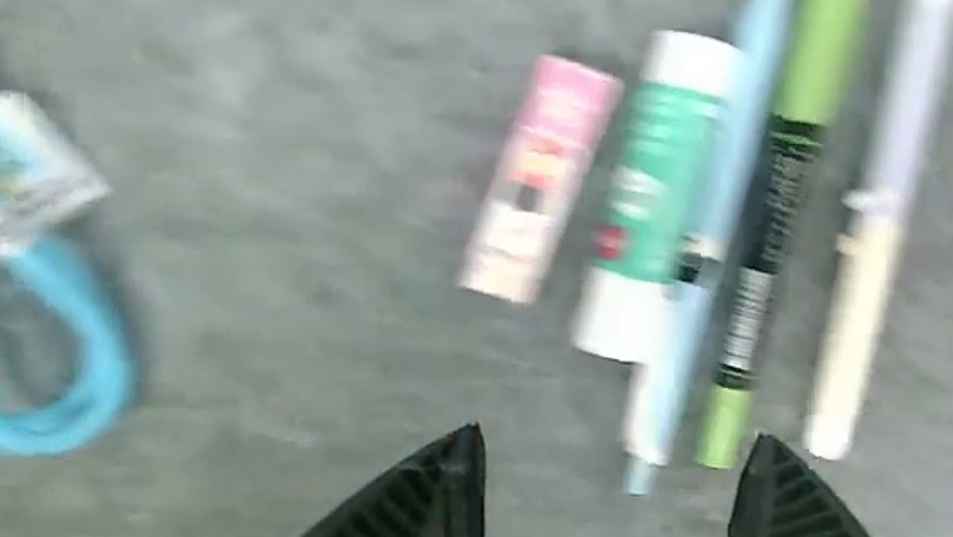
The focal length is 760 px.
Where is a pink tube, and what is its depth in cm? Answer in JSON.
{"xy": [539, 180], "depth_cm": 18.8}
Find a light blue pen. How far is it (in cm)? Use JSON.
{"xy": [716, 182], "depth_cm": 20.1}
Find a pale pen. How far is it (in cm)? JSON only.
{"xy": [877, 200], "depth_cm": 21.1}
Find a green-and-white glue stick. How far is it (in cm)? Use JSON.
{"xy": [649, 188], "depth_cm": 19.1}
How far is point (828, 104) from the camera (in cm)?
20.1
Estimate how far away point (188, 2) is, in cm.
18.0
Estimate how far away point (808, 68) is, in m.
0.198
